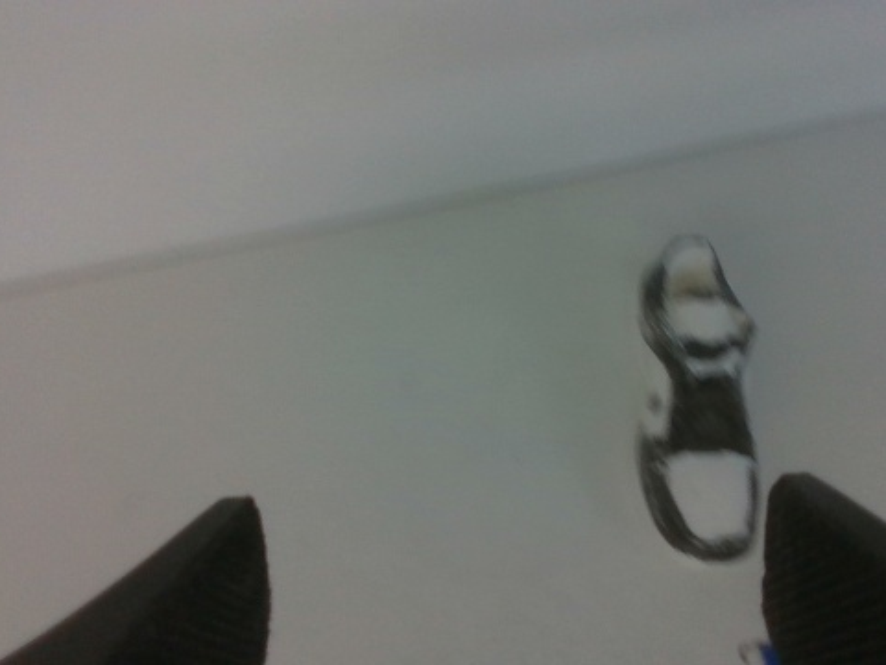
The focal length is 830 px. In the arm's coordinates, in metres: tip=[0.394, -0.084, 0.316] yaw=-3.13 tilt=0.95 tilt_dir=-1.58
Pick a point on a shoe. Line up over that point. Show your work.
Shoe: at (696, 396)
Spot straight below the gripper: below the image
Gap right in the image ≈ 0.093 m
Gap up in the image ≈ 0.143 m
Image right, in the arm's axes = (cos(yaw), sin(yaw)) = (cos(-3.13), sin(-3.13)) = (-1.000, -0.012)
Image up, in the arm's axes = (-sin(yaw), cos(yaw)) = (0.012, -1.000)
Move = gap right * image right + gap up * image up = 0.093 * (-1.000, -0.012) + 0.143 * (0.012, -1.000) = (-0.091, -0.144) m
New position = tip + move = (0.394, -0.084) + (-0.091, -0.144) = (0.303, -0.228) m
Distance to move = sqrt((-0.091)^2 + (-0.144)^2) = 0.170 m
Lined up before moving (within 0.02 m)? 0.170 >= 0.02, so no
